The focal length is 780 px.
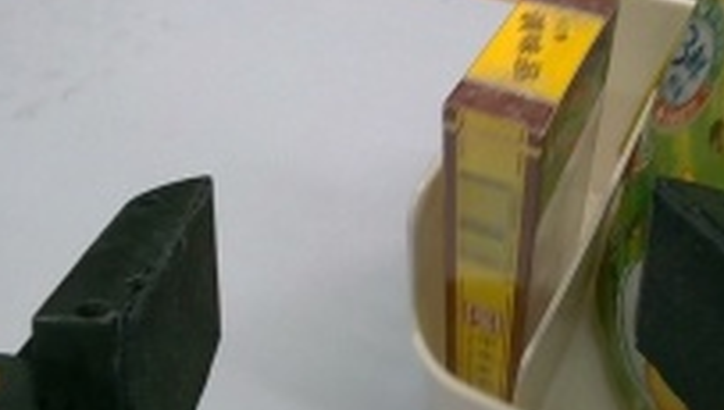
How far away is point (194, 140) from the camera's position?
1.149 ft

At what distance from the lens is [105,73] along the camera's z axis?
388mm

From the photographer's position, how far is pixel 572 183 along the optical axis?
205mm

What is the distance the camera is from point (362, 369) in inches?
10.46

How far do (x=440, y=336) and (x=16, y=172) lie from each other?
0.715 feet

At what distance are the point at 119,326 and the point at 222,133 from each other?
290 millimetres

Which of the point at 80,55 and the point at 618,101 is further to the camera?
the point at 80,55

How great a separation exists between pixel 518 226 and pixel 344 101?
0.643 feet

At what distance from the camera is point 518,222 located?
183mm

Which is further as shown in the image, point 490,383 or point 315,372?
point 315,372

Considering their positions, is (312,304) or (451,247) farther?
(312,304)

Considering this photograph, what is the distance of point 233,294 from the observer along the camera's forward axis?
0.952 ft

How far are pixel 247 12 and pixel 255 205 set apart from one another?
147mm

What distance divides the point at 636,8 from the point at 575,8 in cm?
7.4

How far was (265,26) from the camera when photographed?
1.348 ft

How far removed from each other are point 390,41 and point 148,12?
0.454 feet

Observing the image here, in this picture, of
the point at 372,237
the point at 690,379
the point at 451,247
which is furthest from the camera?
the point at 372,237

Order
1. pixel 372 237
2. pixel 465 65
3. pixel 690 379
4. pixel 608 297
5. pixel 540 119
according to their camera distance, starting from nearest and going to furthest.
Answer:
pixel 690 379 → pixel 540 119 → pixel 608 297 → pixel 372 237 → pixel 465 65

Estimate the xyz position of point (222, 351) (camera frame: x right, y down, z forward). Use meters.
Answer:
(-0.049, 0.051, 0.273)

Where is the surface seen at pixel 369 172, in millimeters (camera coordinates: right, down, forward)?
(3, -14, 331)

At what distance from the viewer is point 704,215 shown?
0.091 meters

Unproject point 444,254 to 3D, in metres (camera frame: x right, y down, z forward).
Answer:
(0.022, 0.013, 0.208)

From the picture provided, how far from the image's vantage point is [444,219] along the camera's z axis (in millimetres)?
195
